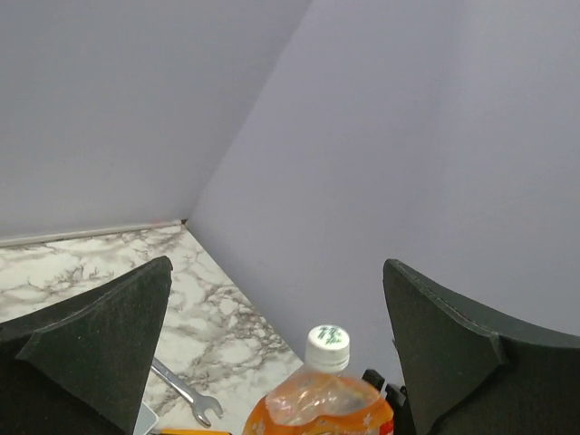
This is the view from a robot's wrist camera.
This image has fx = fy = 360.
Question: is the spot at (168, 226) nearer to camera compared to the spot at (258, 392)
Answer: Nope

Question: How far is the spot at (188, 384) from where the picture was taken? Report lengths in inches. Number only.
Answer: 24.0

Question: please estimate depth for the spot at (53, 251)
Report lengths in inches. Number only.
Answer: 26.1

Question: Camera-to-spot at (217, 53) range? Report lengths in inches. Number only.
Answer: 27.1

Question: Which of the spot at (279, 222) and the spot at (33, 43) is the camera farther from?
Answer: spot at (279, 222)

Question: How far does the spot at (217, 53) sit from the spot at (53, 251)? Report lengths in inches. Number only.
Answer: 19.3

